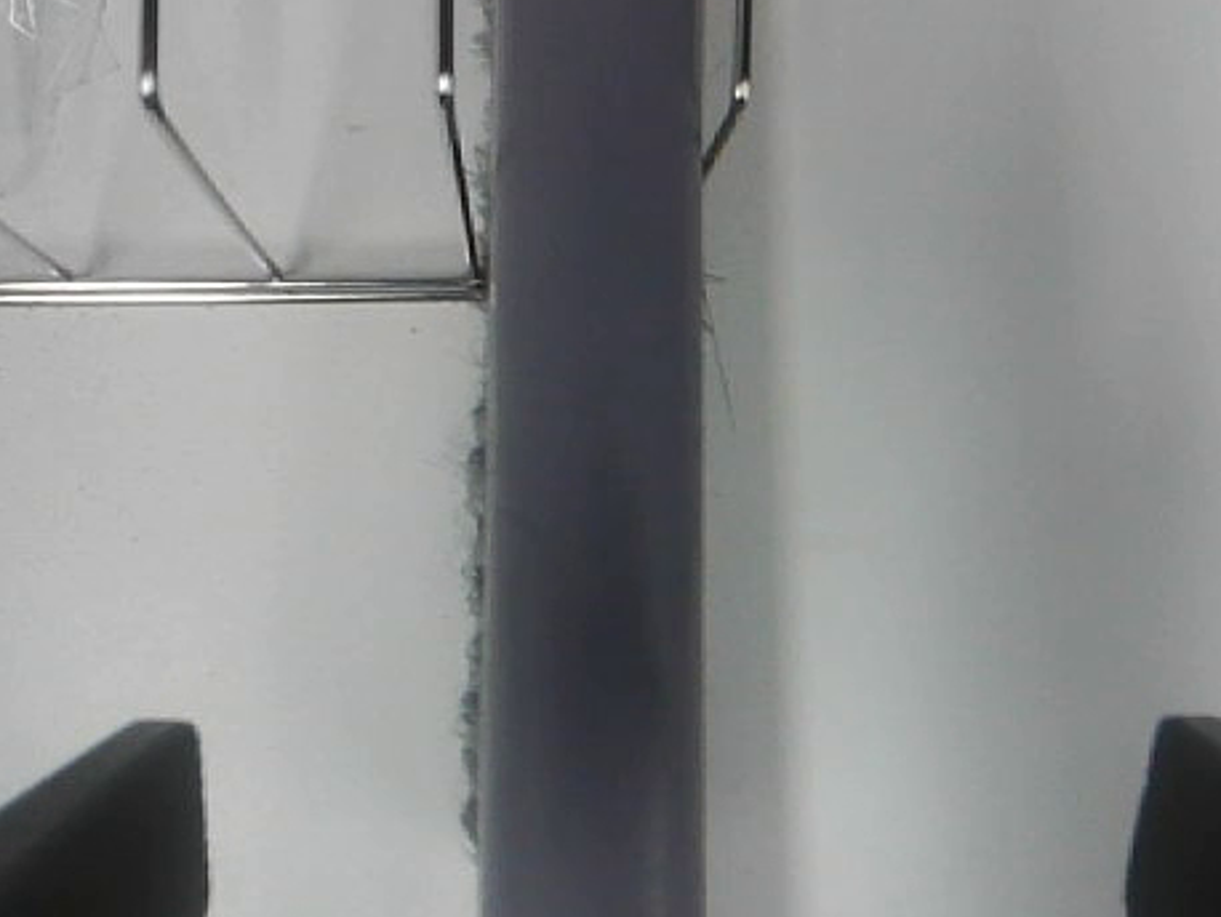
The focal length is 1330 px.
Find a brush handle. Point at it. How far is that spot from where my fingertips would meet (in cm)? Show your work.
Where the fingertips would meet: at (674, 812), depth: about 12.0 cm
Brush handle: at (595, 566), depth: about 16.6 cm
Forward = object depth - fingertip depth = 16.6 - 12.0 = 4.6 cm
Right of the fingertips: about -1.0 cm
Down from the fingertips: about -1.9 cm
Straight-line distance = sqrt(forward^2 + right^2 + down^2) = sqrt(4.6^2 + (-1.0)^2 + (-1.9)^2) = 5.1 cm
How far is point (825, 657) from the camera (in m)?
0.28
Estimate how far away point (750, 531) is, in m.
0.28
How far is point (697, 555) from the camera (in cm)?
16.8
